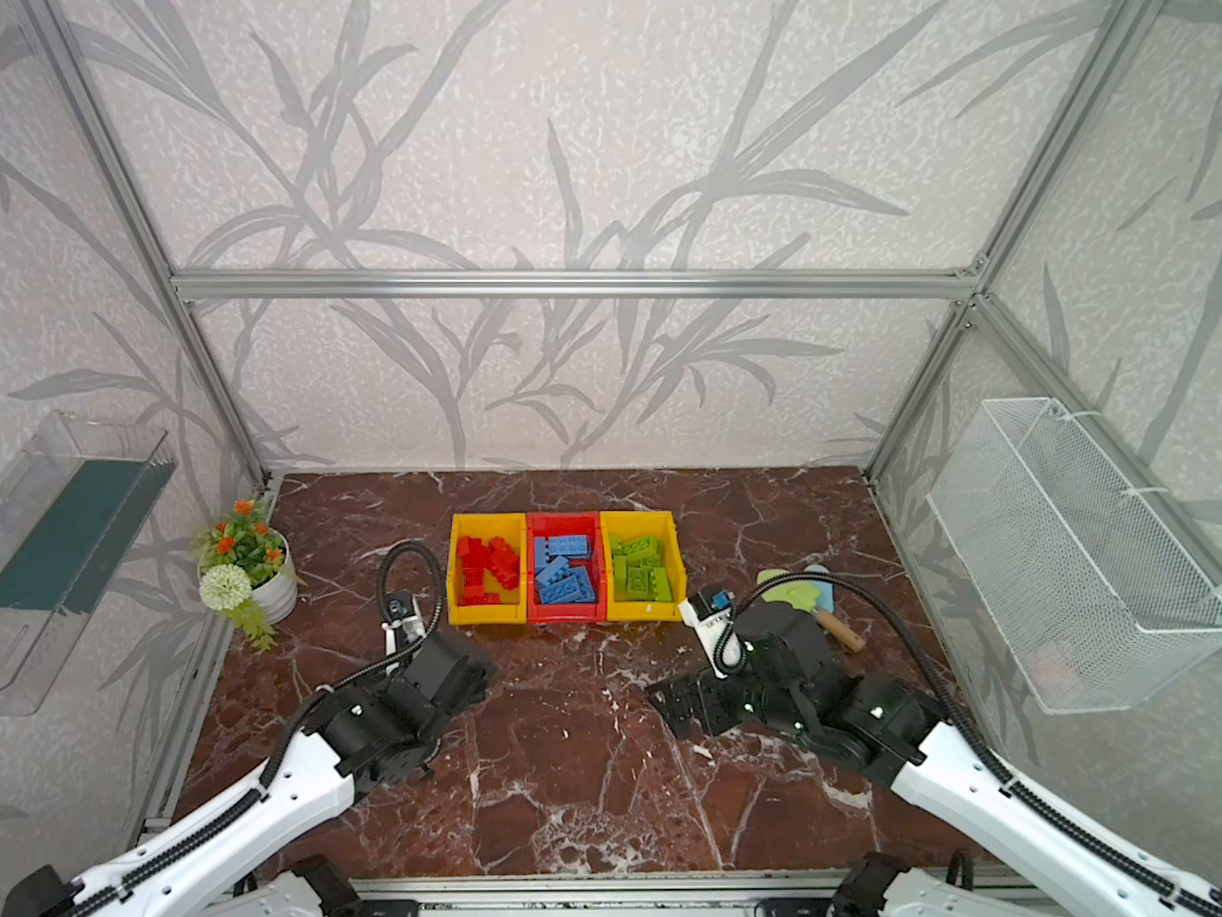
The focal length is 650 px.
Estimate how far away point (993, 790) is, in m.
0.468
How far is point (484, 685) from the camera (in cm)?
61.8
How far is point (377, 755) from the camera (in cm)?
51.9
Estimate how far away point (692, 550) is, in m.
1.116
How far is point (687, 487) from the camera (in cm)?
121.4
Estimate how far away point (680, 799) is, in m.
0.855
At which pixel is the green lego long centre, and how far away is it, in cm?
(632, 580), 104.4 cm
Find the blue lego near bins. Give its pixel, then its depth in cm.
(557, 545), 108.5 cm
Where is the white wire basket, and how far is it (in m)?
(1109, 610), 0.626 m
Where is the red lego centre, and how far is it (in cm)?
(476, 558), 104.0 cm
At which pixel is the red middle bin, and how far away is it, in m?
(542, 526), 1.112 m
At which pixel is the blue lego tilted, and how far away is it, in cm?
(561, 582), 103.3 cm
